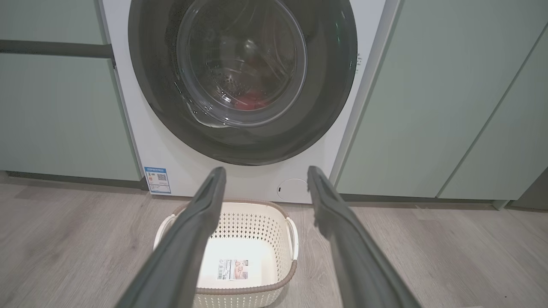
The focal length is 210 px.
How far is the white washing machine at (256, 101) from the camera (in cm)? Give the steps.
Physical size: about 61.1 cm
Edge pixels: (124, 101), (354, 101)
Size in pixels = 354 - 124 = 230 px
Distance = focal length * physical size / size in pixels = 210 * 61.1 / 230 = 55.8 cm
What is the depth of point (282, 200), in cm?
77.2
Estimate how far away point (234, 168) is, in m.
0.68
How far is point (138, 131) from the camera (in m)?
0.60
